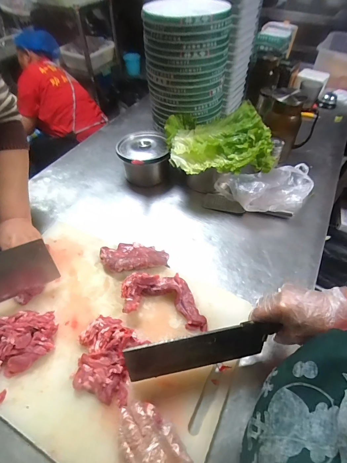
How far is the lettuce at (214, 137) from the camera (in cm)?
62.9
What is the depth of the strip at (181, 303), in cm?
46.9
